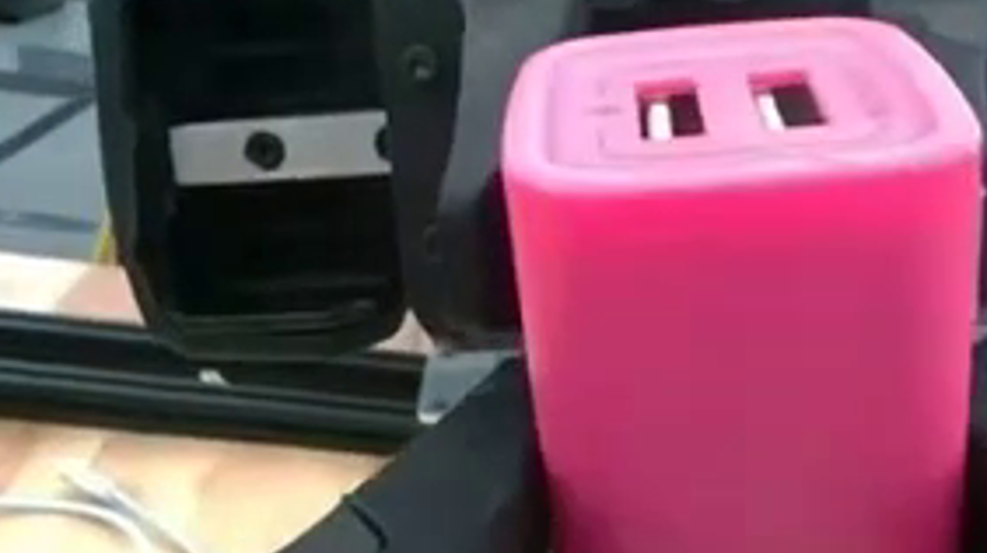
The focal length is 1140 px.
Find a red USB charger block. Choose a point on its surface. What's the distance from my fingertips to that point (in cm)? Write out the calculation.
Where the fingertips would meet: at (748, 424), depth ≈ 11.0 cm
Red USB charger block: at (740, 159), depth ≈ 8.2 cm
Forward = object depth − fingertip depth = 8.2 − 11.0 = -2.8 cm
Right of the fingertips ≈ -0.3 cm
Down from the fingertips ≈ -2.4 cm
Distance = √(forward² + right² + down²) = √((-2.8)² + (-0.3)² + (-2.4)²) = 3.7 cm
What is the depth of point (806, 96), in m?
0.093
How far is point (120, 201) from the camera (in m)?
0.184
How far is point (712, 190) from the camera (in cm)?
8.1
